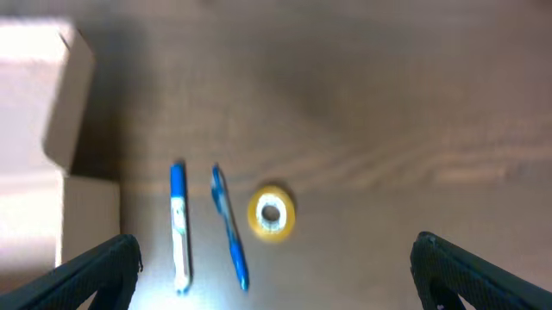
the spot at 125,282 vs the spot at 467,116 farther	The spot at 467,116
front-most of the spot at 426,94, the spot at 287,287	The spot at 287,287
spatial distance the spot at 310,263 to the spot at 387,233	101 millimeters
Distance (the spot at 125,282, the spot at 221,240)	239 millimeters
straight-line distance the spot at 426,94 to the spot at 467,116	63 millimeters
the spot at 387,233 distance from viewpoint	335 millimeters
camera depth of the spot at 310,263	322 millimeters
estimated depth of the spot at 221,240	319 millimeters
